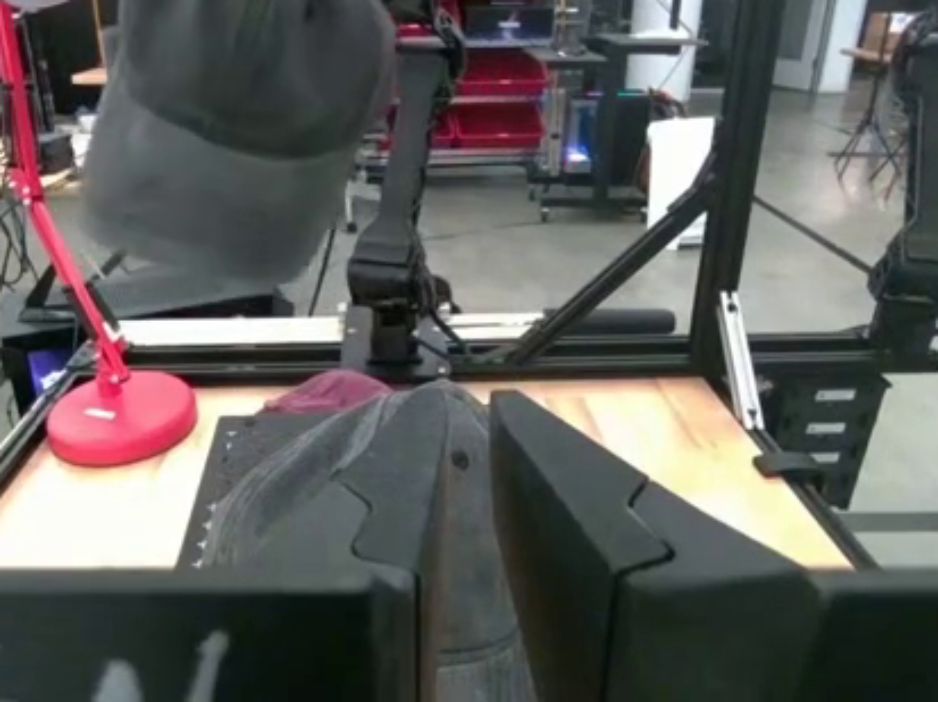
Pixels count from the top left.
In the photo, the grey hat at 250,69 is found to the left of the gripper.
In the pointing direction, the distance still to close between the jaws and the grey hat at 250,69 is two hundred eighty-nine millimetres.
